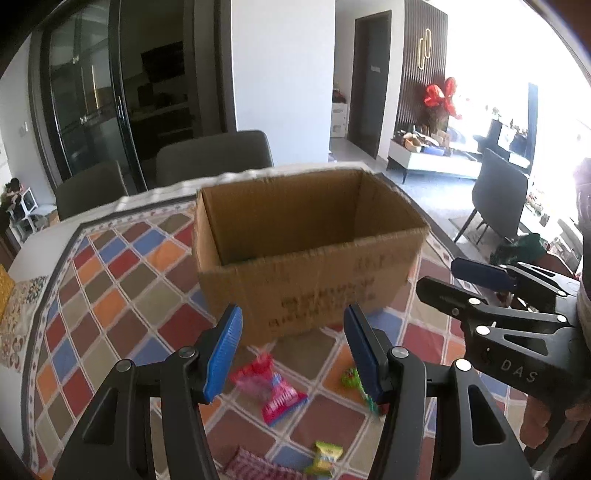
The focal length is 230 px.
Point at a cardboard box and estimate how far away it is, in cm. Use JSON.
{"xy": [302, 267], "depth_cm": 18.0}
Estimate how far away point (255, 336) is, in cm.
24.7
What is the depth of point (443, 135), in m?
1.936
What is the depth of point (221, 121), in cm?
120.0
